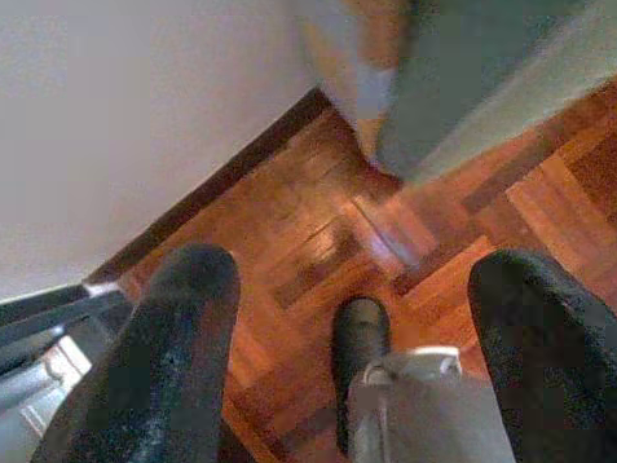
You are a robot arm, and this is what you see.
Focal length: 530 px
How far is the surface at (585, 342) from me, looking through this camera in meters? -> 0.068 metres.
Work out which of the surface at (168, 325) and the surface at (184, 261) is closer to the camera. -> The surface at (168, 325).
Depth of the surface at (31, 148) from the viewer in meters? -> 0.288 metres.
